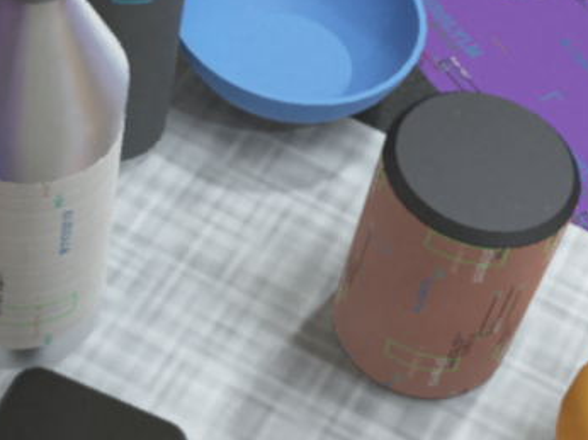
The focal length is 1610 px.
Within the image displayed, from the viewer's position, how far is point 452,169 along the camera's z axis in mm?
581

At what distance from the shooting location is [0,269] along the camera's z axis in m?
0.58

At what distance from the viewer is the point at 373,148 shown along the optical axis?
2.394 ft

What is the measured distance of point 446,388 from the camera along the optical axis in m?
0.64

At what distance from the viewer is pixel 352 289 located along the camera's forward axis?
0.63 m

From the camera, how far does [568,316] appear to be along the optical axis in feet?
2.26
